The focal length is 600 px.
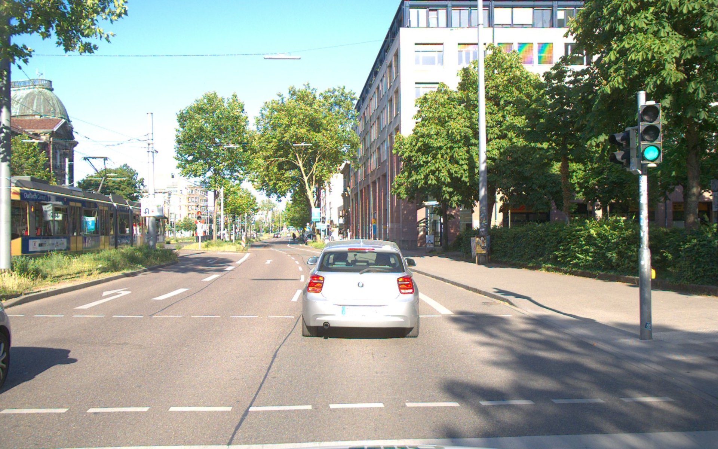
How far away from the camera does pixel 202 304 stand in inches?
540

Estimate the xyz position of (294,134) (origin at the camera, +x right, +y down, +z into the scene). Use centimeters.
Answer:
(-826, -957, 7061)

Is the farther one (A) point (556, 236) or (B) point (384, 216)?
(B) point (384, 216)

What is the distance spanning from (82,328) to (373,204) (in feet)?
213

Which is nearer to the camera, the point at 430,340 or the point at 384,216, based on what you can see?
the point at 430,340

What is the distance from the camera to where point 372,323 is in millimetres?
8735

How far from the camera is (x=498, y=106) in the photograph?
3286 cm

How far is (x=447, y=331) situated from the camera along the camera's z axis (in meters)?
9.94

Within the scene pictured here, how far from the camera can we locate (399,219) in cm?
5596

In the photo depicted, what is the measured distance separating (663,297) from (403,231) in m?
38.9

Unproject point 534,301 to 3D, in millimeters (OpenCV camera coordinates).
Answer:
(3811, 1730, 13580)

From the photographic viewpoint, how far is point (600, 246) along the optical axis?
732 inches

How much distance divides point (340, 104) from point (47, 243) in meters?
54.2

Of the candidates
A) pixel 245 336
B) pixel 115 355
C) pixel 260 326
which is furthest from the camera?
pixel 260 326

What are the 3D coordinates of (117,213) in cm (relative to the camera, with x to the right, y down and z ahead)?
(-1400, -40, 3423)

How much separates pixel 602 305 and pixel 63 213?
22643 millimetres

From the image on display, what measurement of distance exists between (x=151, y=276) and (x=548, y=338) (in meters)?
17.3

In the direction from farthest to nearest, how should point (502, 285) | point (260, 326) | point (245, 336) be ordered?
point (502, 285), point (260, 326), point (245, 336)

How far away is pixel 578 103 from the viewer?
60.4ft

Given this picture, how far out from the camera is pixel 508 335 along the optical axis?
31.3ft

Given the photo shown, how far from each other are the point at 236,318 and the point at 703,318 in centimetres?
829

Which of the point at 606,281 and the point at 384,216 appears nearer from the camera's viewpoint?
the point at 606,281

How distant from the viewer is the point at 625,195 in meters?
40.3
